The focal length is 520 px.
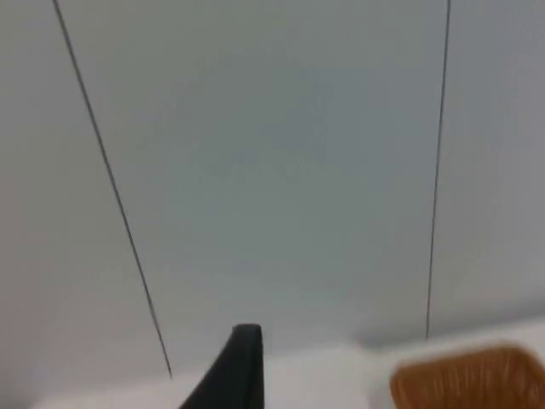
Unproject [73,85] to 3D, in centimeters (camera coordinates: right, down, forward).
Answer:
(-20.1, -12.7, 52.3)

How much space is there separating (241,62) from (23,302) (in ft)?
1.324

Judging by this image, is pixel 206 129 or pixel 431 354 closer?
pixel 206 129

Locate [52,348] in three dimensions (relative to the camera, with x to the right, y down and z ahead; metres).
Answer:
(-0.300, 0.180, 0.707)

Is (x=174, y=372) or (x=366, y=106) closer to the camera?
(x=366, y=106)

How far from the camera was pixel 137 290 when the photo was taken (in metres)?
0.681

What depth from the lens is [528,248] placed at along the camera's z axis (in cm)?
78.1

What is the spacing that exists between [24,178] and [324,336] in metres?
0.468

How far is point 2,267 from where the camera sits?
2.050 ft

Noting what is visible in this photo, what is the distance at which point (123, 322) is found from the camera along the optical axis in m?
0.705

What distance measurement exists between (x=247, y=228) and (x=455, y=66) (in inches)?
12.12

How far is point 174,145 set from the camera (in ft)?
1.901

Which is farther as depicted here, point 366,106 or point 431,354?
point 431,354

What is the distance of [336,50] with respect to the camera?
555 mm

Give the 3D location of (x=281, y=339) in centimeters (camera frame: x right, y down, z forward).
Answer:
(0.8, 18.6, 77.6)

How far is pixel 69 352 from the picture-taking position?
2.348ft

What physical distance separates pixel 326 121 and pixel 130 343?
406 millimetres

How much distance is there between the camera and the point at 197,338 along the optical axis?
0.742 meters

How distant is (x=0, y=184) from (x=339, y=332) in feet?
1.646

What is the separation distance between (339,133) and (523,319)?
44.1cm

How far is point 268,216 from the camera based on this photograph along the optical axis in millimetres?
656
